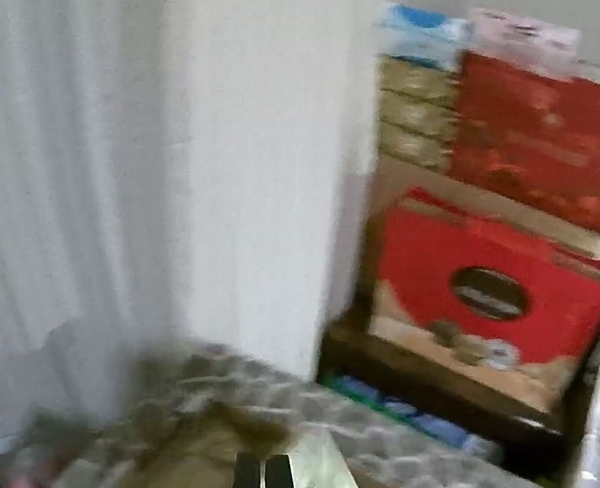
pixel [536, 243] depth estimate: 57.1 cm
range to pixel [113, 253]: 42.1 cm
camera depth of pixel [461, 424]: 66.1 cm
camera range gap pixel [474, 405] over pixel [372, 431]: 28.4 cm
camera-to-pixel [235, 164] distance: 41.5 cm
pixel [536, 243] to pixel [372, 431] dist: 37.8 cm
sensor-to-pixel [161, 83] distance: 33.5 cm
